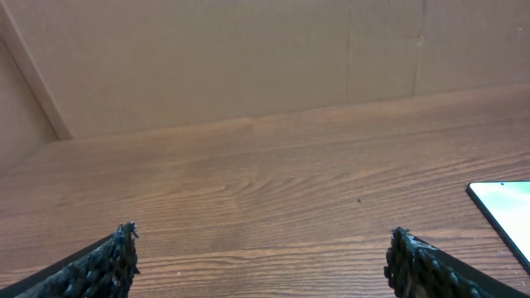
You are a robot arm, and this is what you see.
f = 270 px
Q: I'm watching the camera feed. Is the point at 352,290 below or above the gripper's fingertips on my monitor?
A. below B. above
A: A
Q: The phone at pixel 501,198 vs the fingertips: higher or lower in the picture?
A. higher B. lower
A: A
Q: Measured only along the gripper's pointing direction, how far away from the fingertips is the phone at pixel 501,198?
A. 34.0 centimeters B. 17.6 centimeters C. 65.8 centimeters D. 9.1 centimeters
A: B
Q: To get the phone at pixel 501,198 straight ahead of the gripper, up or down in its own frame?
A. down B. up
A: A
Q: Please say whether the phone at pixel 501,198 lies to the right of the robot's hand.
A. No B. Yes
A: B
